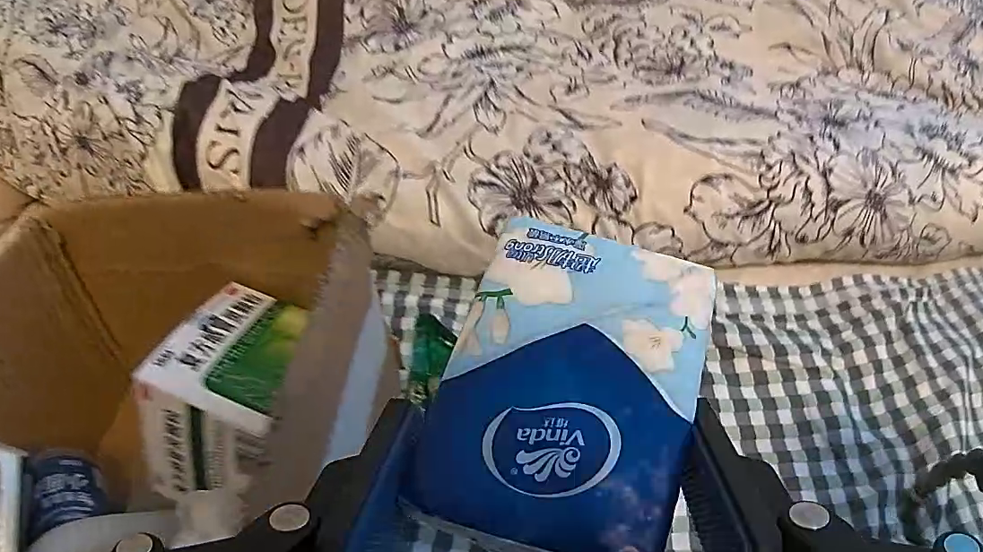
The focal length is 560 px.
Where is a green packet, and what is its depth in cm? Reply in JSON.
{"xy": [434, 342], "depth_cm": 30.3}
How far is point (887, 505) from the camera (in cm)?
24.4
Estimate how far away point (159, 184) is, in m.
0.38
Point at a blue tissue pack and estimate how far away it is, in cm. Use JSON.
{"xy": [554, 439], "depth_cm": 9.5}
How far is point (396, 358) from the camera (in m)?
0.27
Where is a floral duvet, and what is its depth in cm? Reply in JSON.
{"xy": [455, 47], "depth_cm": 50.6}
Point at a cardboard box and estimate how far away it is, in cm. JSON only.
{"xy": [81, 289], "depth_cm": 24.7}
